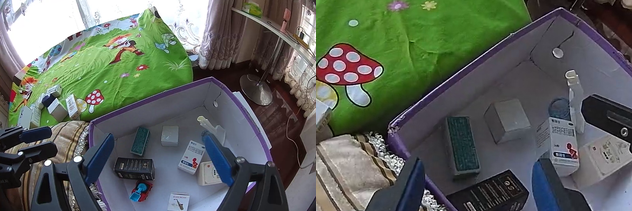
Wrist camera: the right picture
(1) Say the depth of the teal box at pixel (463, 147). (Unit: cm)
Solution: The distance from the camera to the teal box at pixel (463, 147) is 32.3 centimeters.
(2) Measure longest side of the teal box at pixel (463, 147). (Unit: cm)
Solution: The span of the teal box at pixel (463, 147) along its longest direction is 7.2 centimeters.
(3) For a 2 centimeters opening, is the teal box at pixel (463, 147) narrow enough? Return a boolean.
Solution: false
